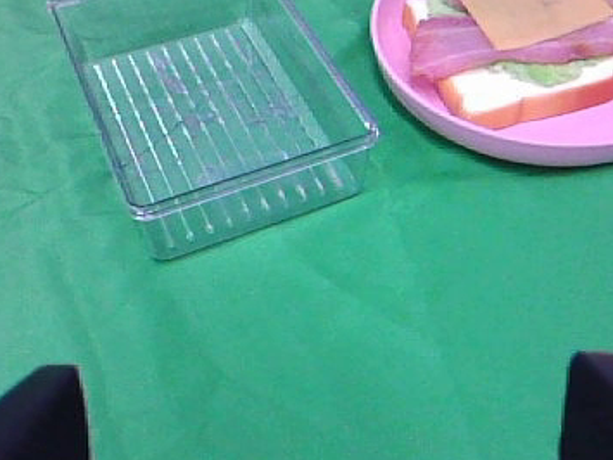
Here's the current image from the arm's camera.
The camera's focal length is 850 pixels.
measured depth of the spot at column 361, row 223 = 0.459 meters.
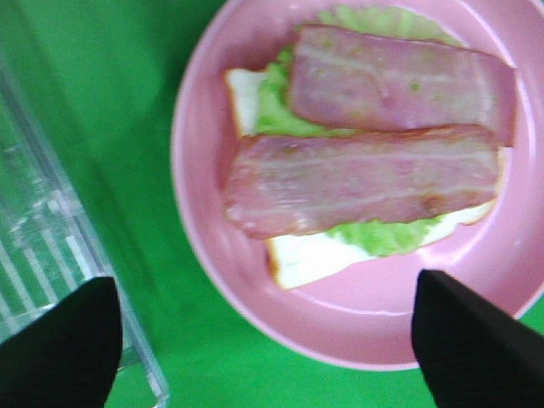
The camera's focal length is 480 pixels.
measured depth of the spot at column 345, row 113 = 0.216 meters.
